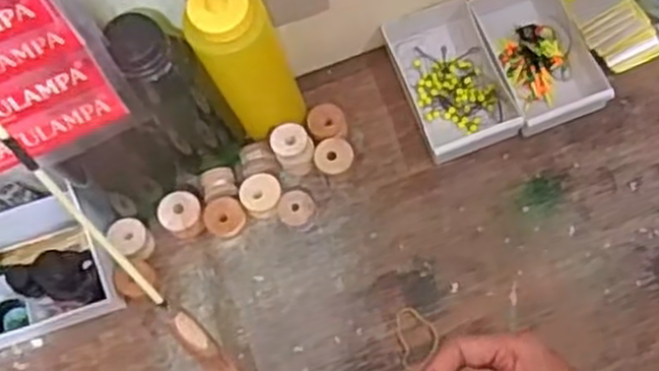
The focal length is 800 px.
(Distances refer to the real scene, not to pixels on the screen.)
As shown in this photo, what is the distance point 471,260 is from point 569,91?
0.18 meters

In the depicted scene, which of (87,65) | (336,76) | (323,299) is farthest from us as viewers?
(336,76)

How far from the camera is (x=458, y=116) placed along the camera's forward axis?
71.3 cm

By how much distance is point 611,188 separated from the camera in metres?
0.67

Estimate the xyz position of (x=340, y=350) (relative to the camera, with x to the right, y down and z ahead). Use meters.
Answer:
(0.012, 0.136, 0.666)

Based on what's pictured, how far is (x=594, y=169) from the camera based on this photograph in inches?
26.89

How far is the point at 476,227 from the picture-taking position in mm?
680

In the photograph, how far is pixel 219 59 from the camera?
61.4 centimetres

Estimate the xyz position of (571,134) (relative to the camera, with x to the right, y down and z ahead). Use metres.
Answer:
(0.219, -0.046, 0.698)

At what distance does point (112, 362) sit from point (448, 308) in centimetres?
27.9

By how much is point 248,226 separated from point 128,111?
17.0cm

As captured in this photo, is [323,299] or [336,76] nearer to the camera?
[323,299]

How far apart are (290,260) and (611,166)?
0.29m

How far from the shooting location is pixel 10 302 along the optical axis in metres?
0.72

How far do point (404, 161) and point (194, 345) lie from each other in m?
0.26

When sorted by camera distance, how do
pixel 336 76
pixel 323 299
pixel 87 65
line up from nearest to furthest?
pixel 87 65 < pixel 323 299 < pixel 336 76

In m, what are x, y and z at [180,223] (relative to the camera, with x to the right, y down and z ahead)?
(-0.121, 0.032, 0.703)

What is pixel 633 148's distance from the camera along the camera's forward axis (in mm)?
685

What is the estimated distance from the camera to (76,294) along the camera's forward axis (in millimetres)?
667

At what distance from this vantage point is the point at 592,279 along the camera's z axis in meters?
0.65

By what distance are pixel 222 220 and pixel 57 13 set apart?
0.25 meters

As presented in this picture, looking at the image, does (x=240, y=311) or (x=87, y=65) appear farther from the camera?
(x=240, y=311)
